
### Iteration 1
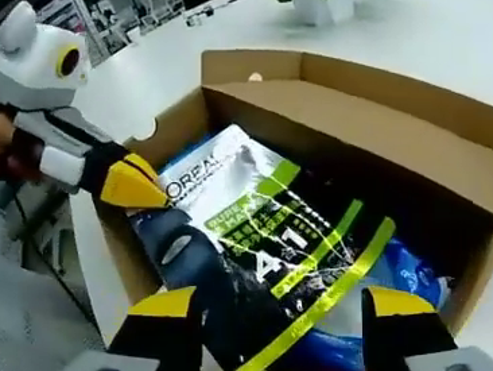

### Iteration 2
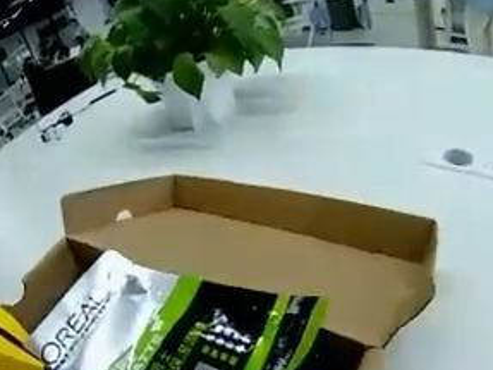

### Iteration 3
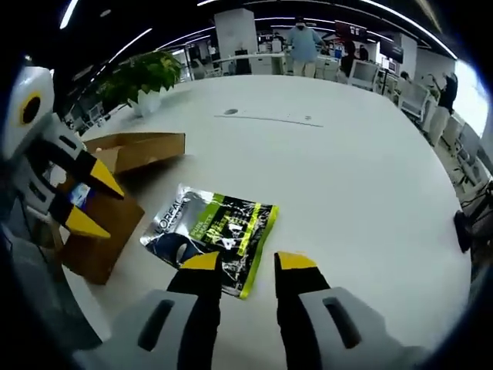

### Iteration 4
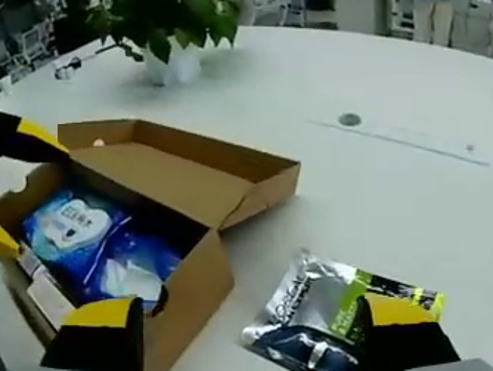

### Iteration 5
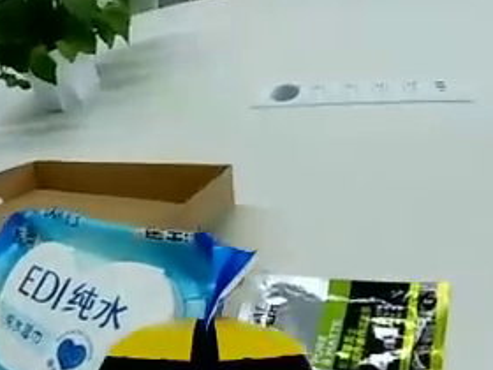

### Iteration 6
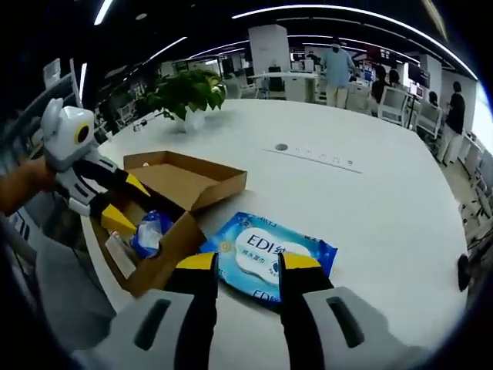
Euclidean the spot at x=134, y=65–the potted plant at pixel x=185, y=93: 252.7 inches
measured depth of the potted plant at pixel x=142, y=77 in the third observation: 17.2 inches
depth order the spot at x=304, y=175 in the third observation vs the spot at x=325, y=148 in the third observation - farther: the spot at x=325, y=148 in the third observation
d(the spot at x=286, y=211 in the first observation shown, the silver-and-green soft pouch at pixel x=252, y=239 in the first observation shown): 1.1 inches
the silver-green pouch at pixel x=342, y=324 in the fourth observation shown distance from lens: 9.9 inches
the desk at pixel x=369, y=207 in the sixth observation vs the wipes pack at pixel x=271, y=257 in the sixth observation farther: the desk
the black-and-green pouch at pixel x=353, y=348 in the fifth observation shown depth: 9.4 inches
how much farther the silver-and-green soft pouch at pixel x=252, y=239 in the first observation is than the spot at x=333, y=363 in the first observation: 2.0 inches
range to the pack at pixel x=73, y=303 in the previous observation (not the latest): 5.6 inches
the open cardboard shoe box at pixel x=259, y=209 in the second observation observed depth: 14.3 inches
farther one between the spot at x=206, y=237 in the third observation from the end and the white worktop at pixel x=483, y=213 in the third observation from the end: the white worktop at pixel x=483, y=213 in the third observation from the end
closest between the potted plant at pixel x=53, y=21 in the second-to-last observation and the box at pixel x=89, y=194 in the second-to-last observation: the box
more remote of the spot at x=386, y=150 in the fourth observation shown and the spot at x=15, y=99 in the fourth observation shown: the spot at x=15, y=99 in the fourth observation shown
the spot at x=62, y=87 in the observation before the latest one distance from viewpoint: 25.5 inches
